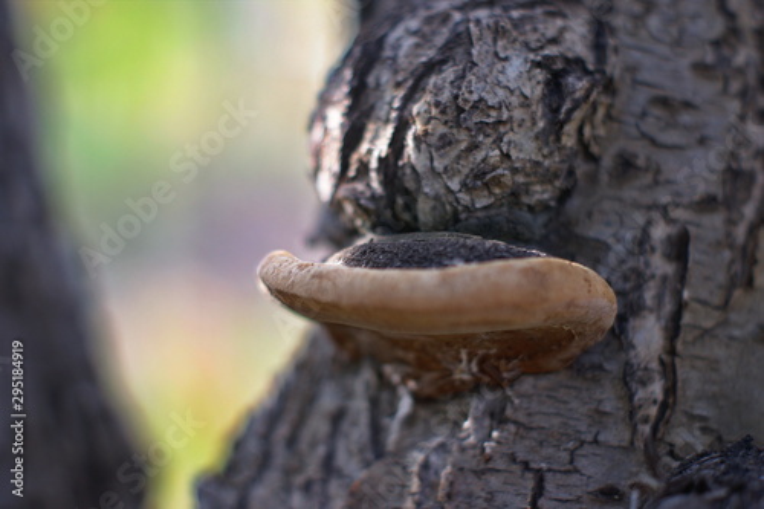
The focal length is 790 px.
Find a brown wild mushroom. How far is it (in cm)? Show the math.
Position in the image: (448, 307)
Edges: (268, 289), (610, 323)
Apparent size = √((610 - 268)² + (323 - 289)²) = 344 px
True size ≈ 11.5 cm
Distance = focal length · true size / apparent size = 790 · 11.5 / 344 = 26.4 cm
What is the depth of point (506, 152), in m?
0.312
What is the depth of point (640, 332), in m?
0.325
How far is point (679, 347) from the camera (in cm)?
33.0
